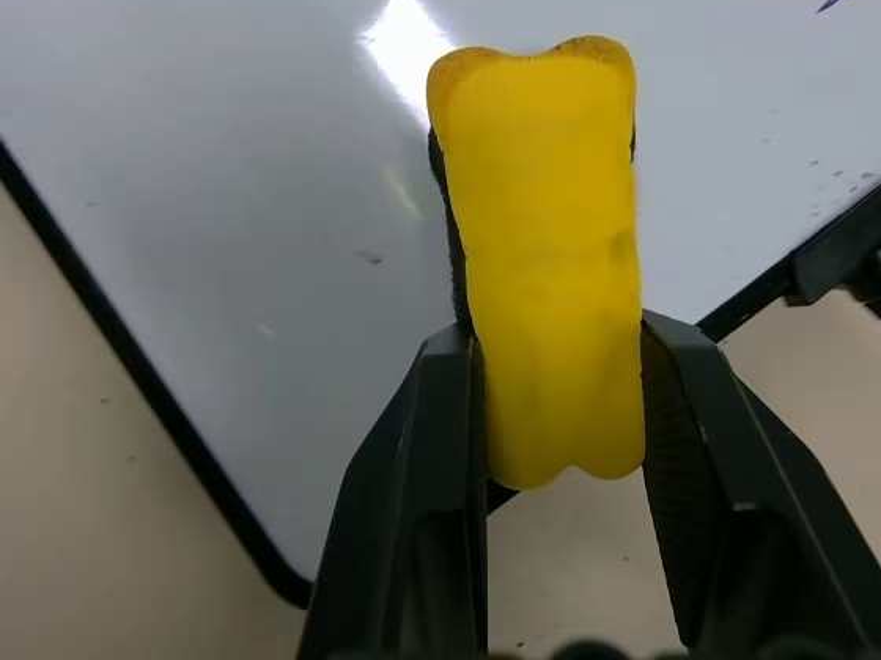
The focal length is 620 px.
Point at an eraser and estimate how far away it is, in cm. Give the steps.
Location: (541, 222)
Edge pixels: (528, 56), (566, 467)
Size in the image = sqrt((566 - 528)^2 + (467 - 56)^2) = 413 px
Actual size: about 6.3 cm
Distance from the camera = focal length * actual size / size in the image = 620 * 6.3 / 413 = 9.5 cm
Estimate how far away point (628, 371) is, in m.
0.09
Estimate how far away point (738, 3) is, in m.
0.13
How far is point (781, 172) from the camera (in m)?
0.13
